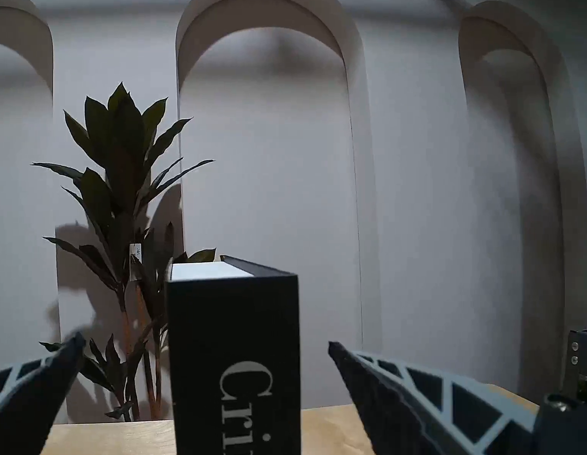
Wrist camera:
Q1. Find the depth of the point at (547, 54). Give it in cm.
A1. Around 206.2 cm

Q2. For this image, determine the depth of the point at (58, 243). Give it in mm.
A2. Around 1022 mm

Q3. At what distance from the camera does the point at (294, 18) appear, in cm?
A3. Around 176.2 cm

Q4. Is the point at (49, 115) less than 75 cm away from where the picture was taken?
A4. No

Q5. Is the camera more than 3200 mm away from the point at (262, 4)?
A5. No

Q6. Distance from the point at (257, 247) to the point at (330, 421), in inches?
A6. Around 45.2 in

